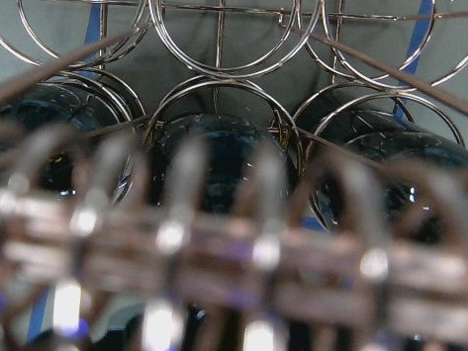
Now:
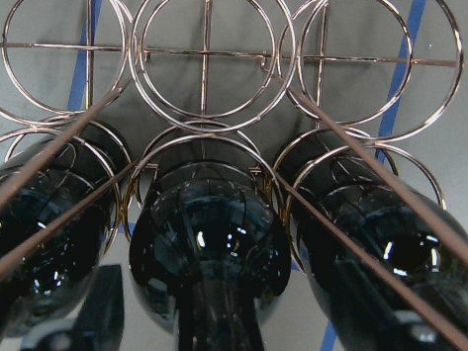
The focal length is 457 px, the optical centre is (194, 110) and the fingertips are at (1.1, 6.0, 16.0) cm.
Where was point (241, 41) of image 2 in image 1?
out of view
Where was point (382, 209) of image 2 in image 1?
[405, 151]
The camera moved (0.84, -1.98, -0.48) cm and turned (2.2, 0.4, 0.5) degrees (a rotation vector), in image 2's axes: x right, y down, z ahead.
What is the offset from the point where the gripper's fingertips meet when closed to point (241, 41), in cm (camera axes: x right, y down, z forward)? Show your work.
In image 1: out of view, so can't triangulate
Estimated depth ≈ 34.3 cm
Right of the camera = (x - centre x) · depth / focal length = (241 - 194) · 34.3 / 457 = 3.5 cm
Down from the camera = (y - centre y) · depth / focal length = (41 - 110) · 34.3 / 457 = -5.2 cm
Offset = (right, down, depth) - fingertips = (3.5, -5.2, 34.3) - (1.1, 6.0, 16.0) = (2.4, -11.2, 18.3) cm
If I closed now, would that point be between the fingertips? no
